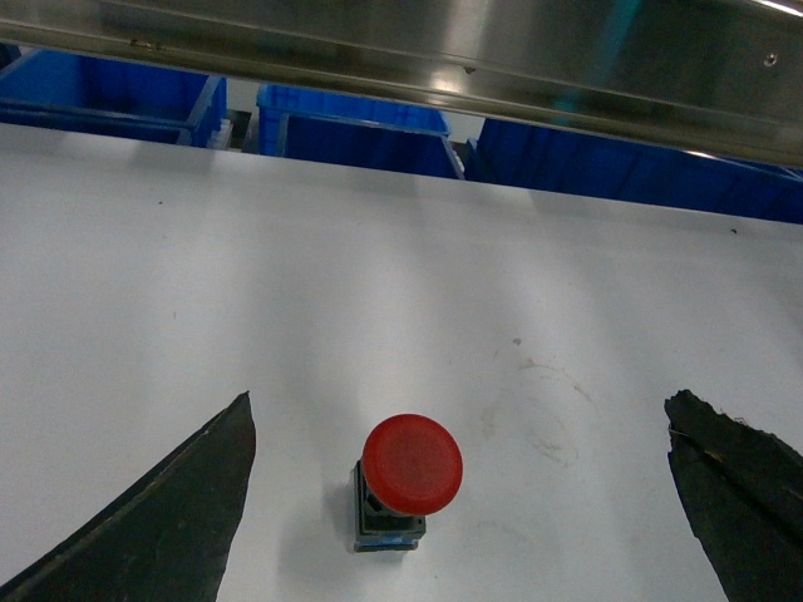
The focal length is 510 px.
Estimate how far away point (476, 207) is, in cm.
42.7
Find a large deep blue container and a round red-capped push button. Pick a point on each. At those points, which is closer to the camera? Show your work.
Large deep blue container: at (522, 156), depth ≈ 81.3 cm
Round red-capped push button: at (410, 454), depth ≈ 18.9 cm
Comparison: 18.9 < 81.3
Closer: round red-capped push button
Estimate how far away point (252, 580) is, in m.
0.217
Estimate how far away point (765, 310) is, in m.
0.429
